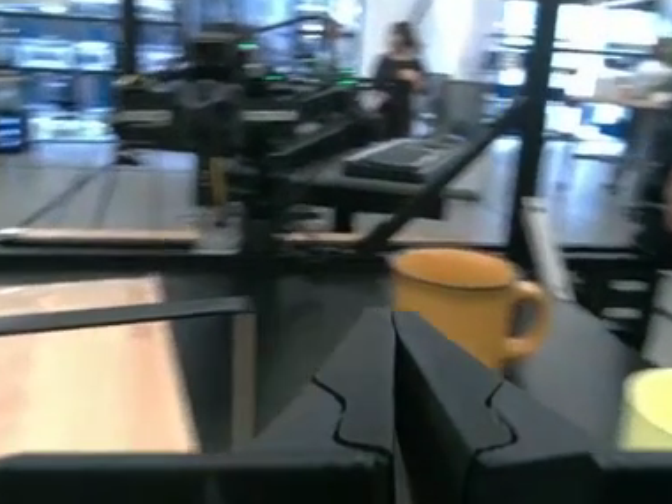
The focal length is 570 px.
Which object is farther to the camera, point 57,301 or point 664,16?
point 664,16

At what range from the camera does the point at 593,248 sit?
2.696 ft

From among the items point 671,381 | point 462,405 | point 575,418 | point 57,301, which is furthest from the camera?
point 57,301

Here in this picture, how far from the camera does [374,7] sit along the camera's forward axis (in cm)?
425.5

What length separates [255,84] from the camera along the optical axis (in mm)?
577

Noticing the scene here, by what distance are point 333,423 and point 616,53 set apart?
5076mm

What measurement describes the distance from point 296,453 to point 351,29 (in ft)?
15.014

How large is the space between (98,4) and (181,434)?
4813 millimetres

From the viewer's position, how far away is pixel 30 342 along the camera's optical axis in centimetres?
42.7

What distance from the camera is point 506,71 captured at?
168.53 inches

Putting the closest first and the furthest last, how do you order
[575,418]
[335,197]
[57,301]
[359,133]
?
[575,418], [57,301], [335,197], [359,133]

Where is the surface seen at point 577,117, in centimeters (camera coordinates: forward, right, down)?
(407.5, 173.5, -96.7)

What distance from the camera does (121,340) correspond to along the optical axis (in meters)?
0.438

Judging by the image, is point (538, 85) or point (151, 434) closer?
point (151, 434)

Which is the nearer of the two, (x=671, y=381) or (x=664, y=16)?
(x=671, y=381)

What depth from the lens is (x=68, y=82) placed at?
4.418m

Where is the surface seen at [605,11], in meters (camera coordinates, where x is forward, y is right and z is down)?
(4.325, 2.074, -1.851)

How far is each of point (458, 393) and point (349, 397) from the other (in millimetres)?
14

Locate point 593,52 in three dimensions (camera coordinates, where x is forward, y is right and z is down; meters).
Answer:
(4.399, 2.006, -1.559)

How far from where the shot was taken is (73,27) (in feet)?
14.251

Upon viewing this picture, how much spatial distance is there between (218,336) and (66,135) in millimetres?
4563

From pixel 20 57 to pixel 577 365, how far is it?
191.65 inches

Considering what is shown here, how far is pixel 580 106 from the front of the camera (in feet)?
13.303
